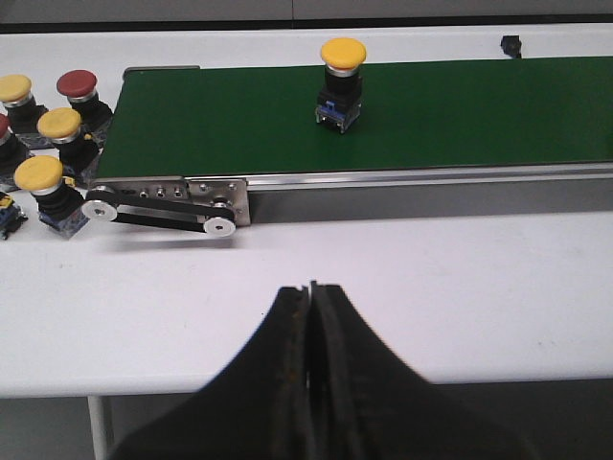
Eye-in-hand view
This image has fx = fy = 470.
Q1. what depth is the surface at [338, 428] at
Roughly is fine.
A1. 71 mm

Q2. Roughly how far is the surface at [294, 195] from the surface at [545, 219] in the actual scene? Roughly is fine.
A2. 246 mm

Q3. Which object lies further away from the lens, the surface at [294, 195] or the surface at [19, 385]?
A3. the surface at [294, 195]

